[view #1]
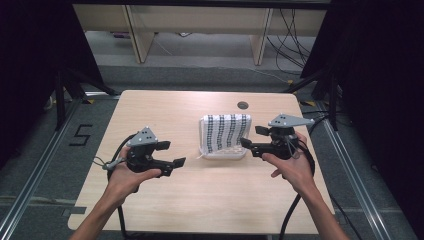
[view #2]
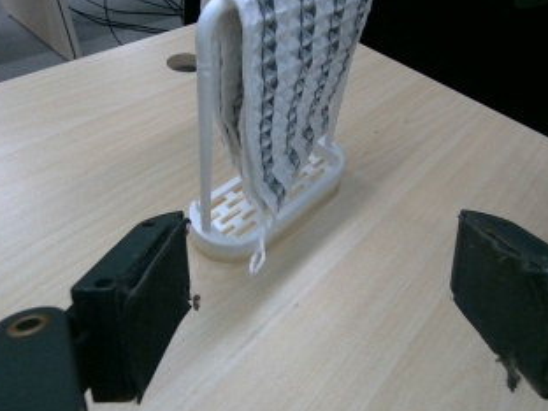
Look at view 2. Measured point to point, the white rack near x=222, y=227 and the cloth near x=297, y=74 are 140 millimeters apart.
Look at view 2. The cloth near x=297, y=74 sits 226 millimeters from the camera.
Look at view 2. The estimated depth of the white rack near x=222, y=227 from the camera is 311 millimeters.
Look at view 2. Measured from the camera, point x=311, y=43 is 223 millimeters away.
